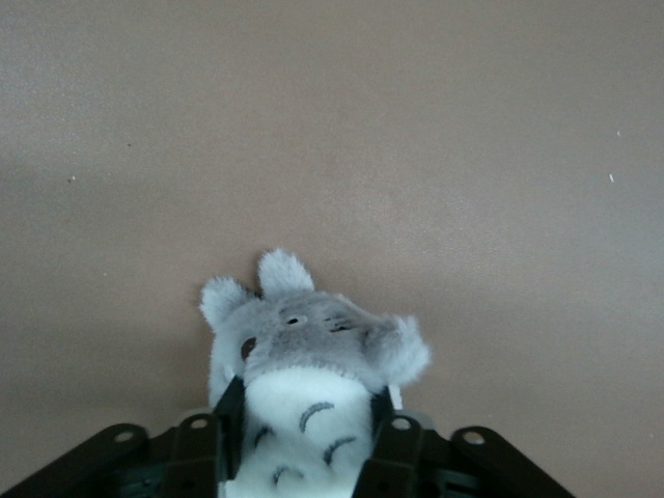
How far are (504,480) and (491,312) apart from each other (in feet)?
0.411

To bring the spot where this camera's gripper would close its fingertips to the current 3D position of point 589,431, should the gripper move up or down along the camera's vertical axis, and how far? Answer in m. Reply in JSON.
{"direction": "down", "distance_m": 0.042}

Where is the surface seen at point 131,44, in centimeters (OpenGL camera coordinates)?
(-7.8, 8.0, -15.3)

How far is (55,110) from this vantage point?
14.9 cm

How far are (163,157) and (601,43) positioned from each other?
0.733 ft

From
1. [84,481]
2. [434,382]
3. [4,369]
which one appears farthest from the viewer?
[434,382]

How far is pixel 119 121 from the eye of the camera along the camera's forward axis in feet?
0.508

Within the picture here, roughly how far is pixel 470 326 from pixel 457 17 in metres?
0.149

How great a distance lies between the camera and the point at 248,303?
0.165 metres

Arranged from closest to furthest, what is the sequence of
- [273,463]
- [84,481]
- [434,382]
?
[84,481] → [273,463] → [434,382]

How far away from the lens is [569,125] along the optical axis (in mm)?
207

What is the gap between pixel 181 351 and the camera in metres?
0.170

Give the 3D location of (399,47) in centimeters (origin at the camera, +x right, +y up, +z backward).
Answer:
(2.9, 9.3, -18.0)

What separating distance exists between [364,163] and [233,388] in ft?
0.356

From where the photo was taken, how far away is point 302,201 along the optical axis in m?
0.176

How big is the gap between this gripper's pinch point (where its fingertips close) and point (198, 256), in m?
0.077

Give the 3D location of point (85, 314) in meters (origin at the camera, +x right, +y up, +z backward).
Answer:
(-0.100, -0.025, -0.159)

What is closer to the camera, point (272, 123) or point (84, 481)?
point (84, 481)

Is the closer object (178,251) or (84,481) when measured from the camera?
(84,481)

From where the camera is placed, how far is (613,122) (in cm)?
21.5

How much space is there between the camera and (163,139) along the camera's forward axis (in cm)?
15.9

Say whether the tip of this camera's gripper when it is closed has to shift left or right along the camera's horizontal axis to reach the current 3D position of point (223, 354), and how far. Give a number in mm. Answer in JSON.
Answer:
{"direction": "left", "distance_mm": 32}

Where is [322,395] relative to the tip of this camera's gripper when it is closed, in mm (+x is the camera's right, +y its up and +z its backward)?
(6, 18, 40)

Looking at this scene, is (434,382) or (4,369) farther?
(434,382)

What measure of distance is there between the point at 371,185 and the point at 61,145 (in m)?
0.125

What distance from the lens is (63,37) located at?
0.147 m

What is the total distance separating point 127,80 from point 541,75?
191 mm
